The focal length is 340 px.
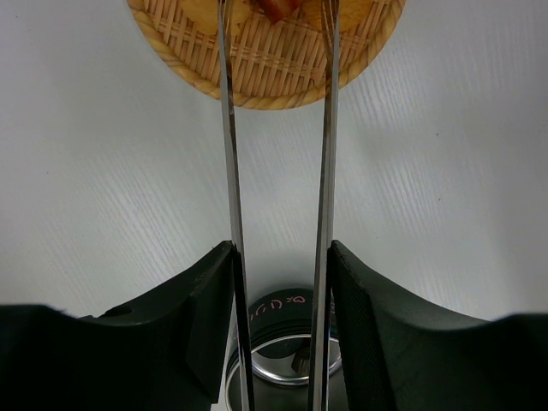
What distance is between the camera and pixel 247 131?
252mm

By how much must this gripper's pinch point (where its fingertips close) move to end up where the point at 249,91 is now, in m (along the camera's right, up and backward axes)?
(-0.020, 0.096, -0.075)

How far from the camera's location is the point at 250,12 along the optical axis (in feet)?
0.704

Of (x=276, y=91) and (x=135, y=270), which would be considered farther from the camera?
(x=135, y=270)

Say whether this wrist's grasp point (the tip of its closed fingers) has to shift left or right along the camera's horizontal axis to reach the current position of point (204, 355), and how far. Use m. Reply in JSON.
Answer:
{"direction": "left", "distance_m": 0.021}

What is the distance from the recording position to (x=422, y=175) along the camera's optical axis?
0.880 ft

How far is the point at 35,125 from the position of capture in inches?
9.65

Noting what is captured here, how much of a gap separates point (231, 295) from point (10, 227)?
24.3 cm

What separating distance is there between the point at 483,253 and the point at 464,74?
0.155 metres

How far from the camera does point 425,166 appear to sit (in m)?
0.266

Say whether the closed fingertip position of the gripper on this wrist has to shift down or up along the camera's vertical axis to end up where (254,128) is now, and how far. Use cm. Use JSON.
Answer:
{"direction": "up", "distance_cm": 7.8}

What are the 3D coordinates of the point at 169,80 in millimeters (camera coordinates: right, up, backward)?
(-78, 89, -238)

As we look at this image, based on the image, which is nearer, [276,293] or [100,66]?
[100,66]

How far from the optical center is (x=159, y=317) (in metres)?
0.067

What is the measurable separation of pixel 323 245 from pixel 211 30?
0.595 ft

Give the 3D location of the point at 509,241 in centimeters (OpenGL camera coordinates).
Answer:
(20.3, -3.2, -29.2)

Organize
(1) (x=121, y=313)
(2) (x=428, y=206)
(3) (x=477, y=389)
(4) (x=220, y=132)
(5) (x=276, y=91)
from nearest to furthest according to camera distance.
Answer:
(3) (x=477, y=389), (1) (x=121, y=313), (5) (x=276, y=91), (4) (x=220, y=132), (2) (x=428, y=206)

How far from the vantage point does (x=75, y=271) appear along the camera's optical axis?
0.287m

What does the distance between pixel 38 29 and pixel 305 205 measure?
22.4cm

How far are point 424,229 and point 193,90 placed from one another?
21.7 cm

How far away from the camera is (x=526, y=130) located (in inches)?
10.17

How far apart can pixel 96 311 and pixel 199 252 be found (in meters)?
0.115

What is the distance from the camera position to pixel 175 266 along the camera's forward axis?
0.289 m

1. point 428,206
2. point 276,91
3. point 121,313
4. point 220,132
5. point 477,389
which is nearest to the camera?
point 477,389

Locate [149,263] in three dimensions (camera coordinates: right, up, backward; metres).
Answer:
(-0.111, -0.049, -0.287)

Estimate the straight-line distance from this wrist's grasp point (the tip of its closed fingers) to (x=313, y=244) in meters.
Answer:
0.141

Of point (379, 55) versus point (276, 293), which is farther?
point (276, 293)
